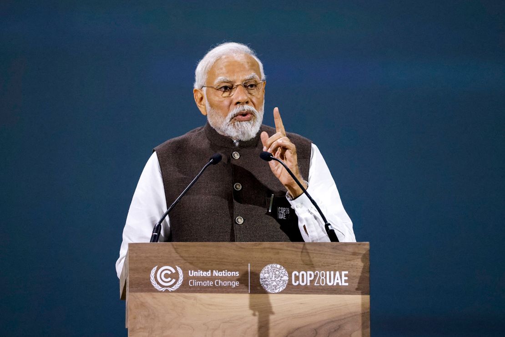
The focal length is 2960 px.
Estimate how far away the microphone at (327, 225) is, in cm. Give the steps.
Opposite edges: (263, 151), (339, 241)
Actual size parallel to the image plane ≈ 27.3 cm
Apparent size = √((339 - 263)² + (241 - 151)²) = 118 px
Depth = focal length · actual size / apparent size = 2960 · 27.3 / 118 = 684.8 cm
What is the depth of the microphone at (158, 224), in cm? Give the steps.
Opposite edges: (218, 153), (149, 242)
Actual size parallel to the image plane ≈ 25.7 cm
Apparent size = √((218 - 149)² + (242 - 153)²) = 113 px
Depth = focal length · actual size / apparent size = 2960 · 25.7 / 113 = 673.2 cm
